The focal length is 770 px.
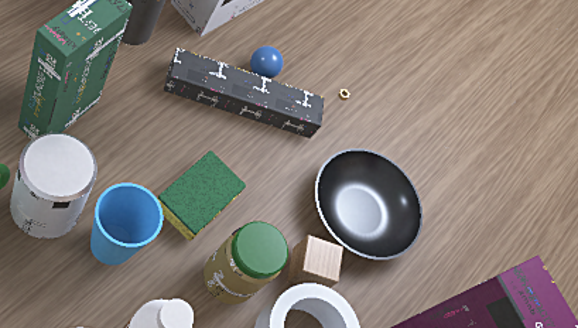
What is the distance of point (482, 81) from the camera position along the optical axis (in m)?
1.17

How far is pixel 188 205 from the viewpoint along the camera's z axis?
851mm

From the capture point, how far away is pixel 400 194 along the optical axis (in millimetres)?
990

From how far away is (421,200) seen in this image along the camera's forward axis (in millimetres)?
1021

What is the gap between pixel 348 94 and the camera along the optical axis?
1041 millimetres
